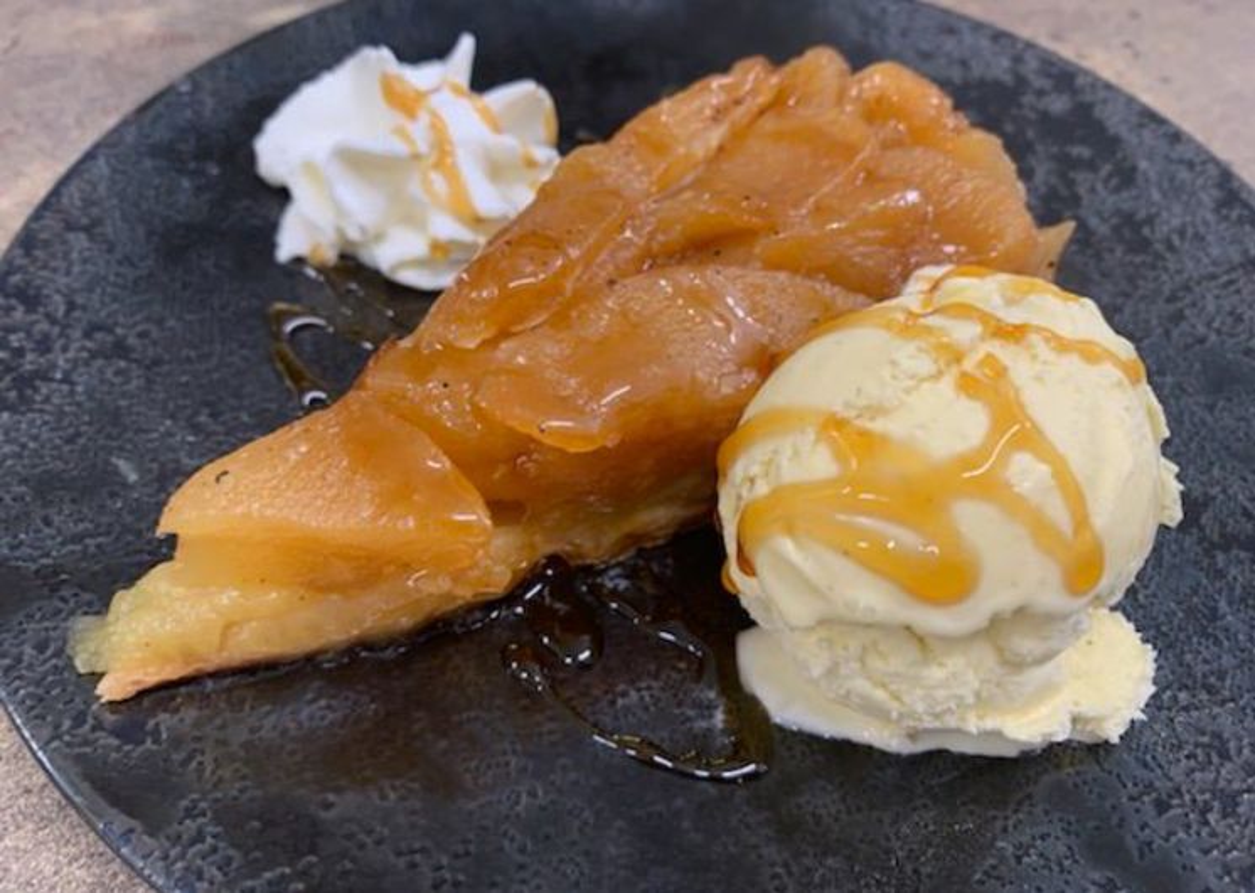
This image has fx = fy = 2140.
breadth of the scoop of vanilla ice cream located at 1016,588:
5.9 centimetres
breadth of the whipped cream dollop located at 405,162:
4.4 centimetres
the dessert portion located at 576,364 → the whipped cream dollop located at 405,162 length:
6.4 centimetres
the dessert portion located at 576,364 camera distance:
27.2 centimetres
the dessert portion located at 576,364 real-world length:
13.4 centimetres
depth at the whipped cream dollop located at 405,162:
32.1 centimetres
